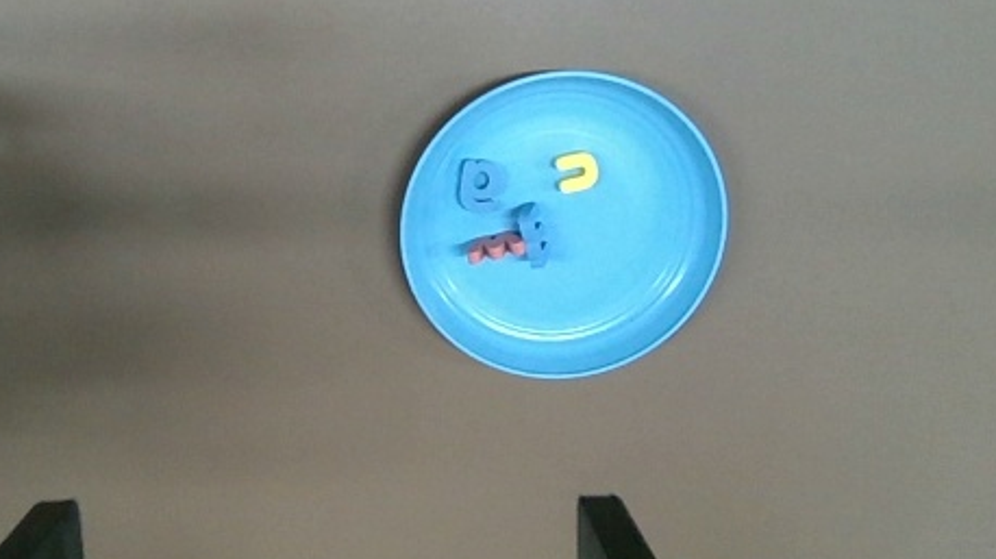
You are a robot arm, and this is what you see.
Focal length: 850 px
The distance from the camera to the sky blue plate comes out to 54.4 centimetres.
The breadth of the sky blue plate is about 19.8 centimetres.
